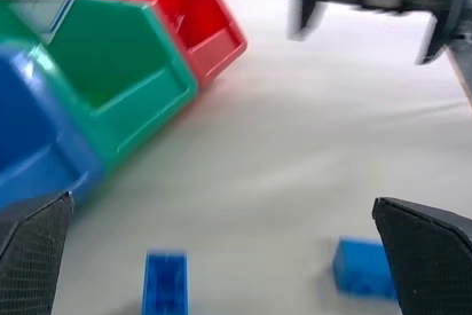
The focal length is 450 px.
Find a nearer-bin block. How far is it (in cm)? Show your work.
Pixel: (165, 298)
Endpoints: (141, 302), (188, 302)
Apparent size = 188 - 141 = 47 px
True size ≈ 1.7 cm
Depth = focal length × true size / apparent size = 450 × 1.7 / 47 = 16.3 cm
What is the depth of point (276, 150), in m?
0.301
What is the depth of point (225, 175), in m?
0.271
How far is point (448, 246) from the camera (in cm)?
7.4
